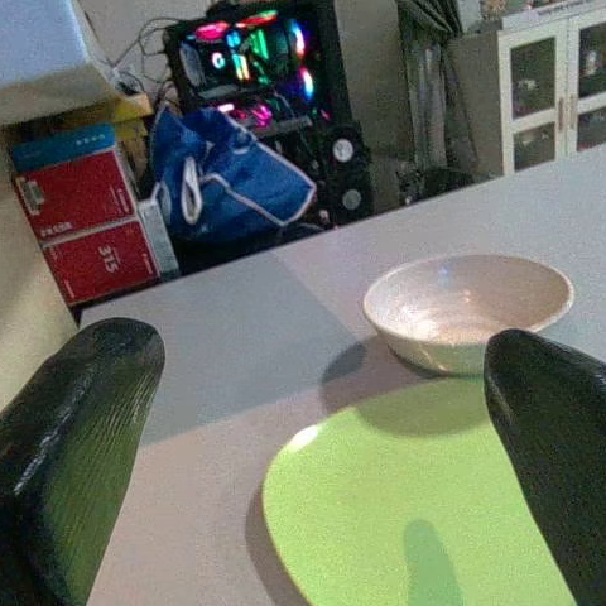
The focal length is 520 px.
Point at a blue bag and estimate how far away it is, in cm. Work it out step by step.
Location: (227, 188)
Endpoints: (155, 176), (306, 176)
Apparent span = 306 - 155 = 151 px
Actual span ~ 26.4 cm
Distance from the camera = focal length * actual span / apparent span = 520 * 26.4 / 151 = 90.9 cm
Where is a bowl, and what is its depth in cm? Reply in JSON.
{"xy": [437, 309], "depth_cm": 46.6}
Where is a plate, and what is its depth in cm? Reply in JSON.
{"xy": [395, 505], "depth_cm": 31.2}
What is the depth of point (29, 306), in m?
0.634
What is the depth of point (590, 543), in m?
0.071
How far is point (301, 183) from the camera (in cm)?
92.7
